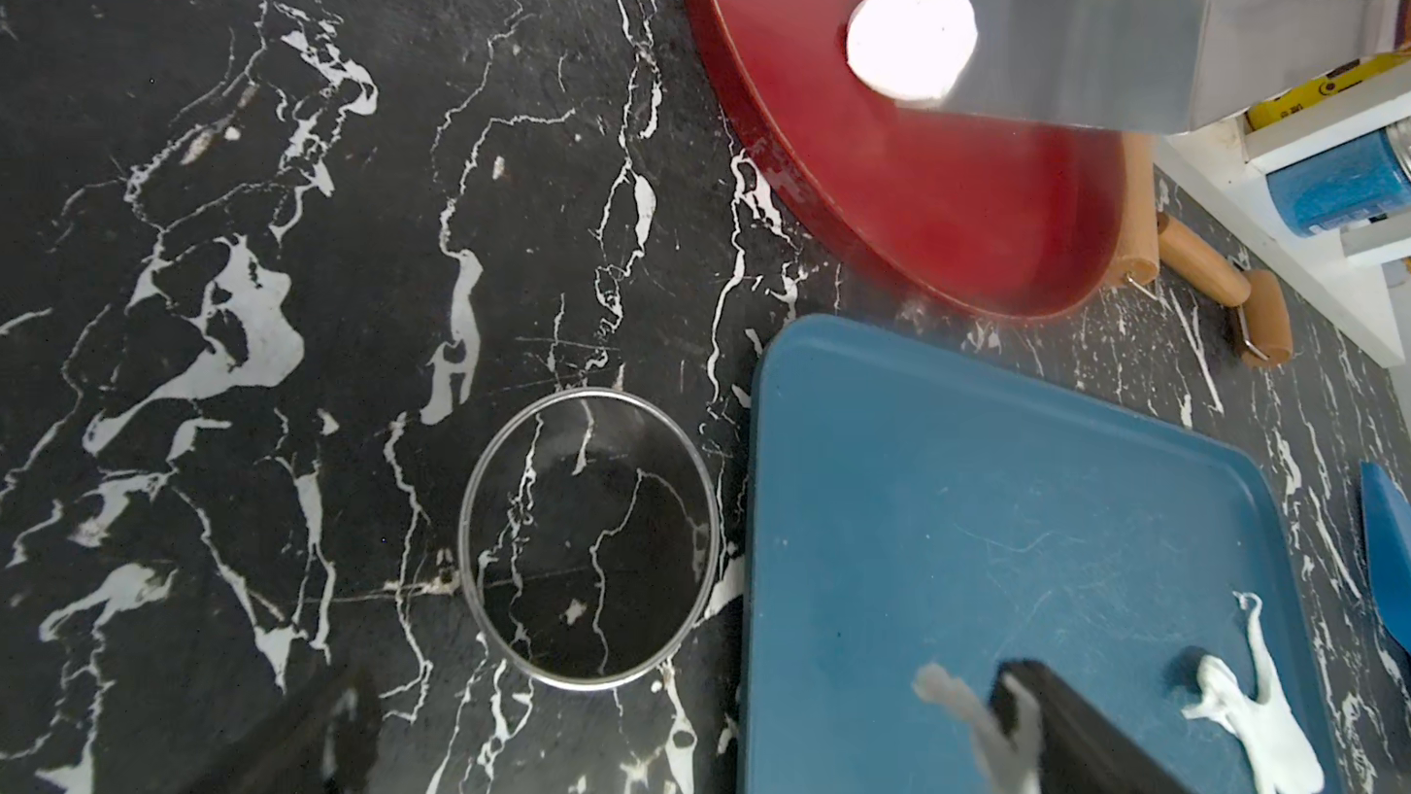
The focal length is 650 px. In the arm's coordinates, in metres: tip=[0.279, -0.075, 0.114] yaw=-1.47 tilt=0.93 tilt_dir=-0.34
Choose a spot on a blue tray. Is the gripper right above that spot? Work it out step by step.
Blue tray: pixel (989, 514)
Going straight down, the gripper lands at: (502, 640)
Offset right in the picture ~ 0.202 m
Offset up in the picture ~ 0.039 m
Picture right, in the arm's axes = (cos(yaw), sin(yaw)) = (cos(-1.47), sin(-1.47)) = (0.101, -0.995)
Picture up, in the arm's axes = (-sin(yaw), cos(yaw)) = (0.995, 0.101)
Move = offset right * picture right + offset up * picture up = 0.202 * (0.101, -0.995) + 0.039 * (0.995, 0.101) = (0.059, -0.197) m
New position = tip + move = (0.279, -0.075) + (0.059, -0.197) = (0.338, -0.272) m
Distance to move = sqrt(0.059**2 + (-0.197)**2) = 0.206 m
Lined up (within 0.02 m)? 0.206 >= 0.02, so no
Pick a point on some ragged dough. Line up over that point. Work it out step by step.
Ragged dough: pixel (1259, 729)
Going straight down, the gripper lands at: (502, 640)
Offset right in the picture ~ 0.382 m
Offset up in the picture ~ -0.054 m
Picture right, in the arm's axes = (cos(yaw), sin(yaw)) = (cos(-1.47), sin(-1.47)) = (0.101, -0.995)
Picture up, in the arm's axes = (-sin(yaw), cos(yaw)) = (0.995, 0.101)
Move = offset right * picture right + offset up * picture up = 0.382 * (0.101, -0.995) + (-0.054) * (0.995, 0.101) = (-0.015, -0.386) m
New position = tip + move = (0.279, -0.075) + (-0.015, -0.386) = (0.264, -0.461) m
Distance to move = sqrt((-0.015)**2 + (-0.386)**2) = 0.386 m
Lined up already (within 0.02 m)? 0.386 >= 0.02, so no
